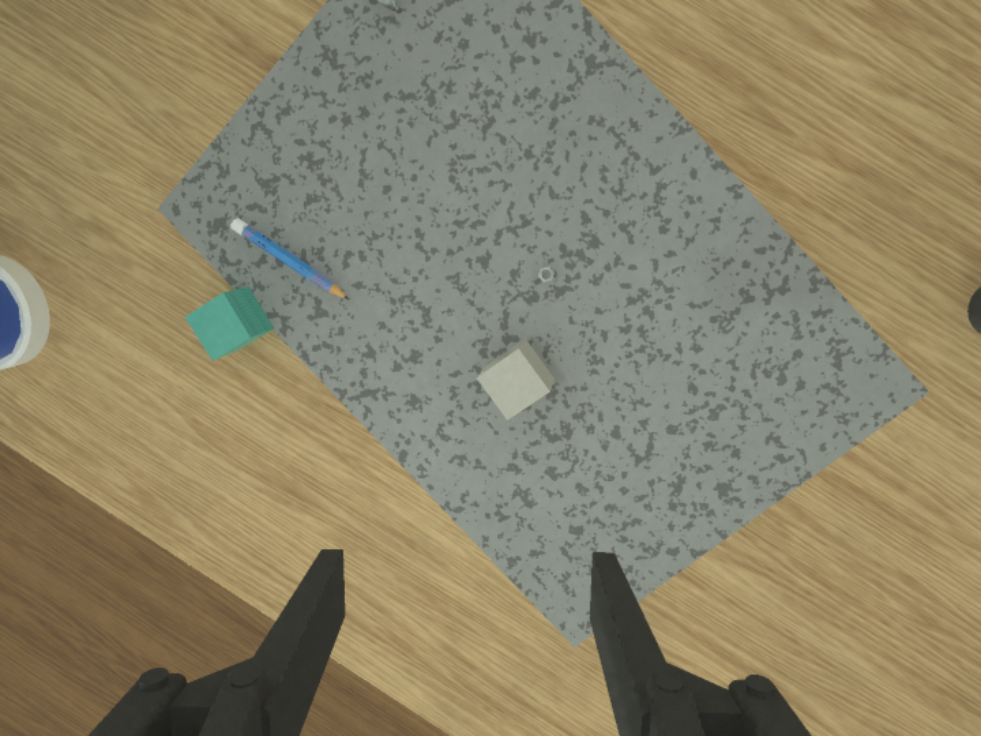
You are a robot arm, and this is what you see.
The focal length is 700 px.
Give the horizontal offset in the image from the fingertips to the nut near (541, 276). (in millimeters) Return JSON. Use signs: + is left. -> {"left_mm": -39}
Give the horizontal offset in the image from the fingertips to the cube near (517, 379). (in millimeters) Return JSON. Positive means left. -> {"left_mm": -22}
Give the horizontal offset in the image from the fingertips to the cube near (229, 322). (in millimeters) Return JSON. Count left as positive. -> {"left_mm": 176}
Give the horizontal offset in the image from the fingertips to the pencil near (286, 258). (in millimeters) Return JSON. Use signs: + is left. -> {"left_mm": 140}
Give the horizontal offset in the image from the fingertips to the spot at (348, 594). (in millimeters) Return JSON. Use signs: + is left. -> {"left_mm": 110}
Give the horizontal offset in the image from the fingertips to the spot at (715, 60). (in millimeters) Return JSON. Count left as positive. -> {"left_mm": -144}
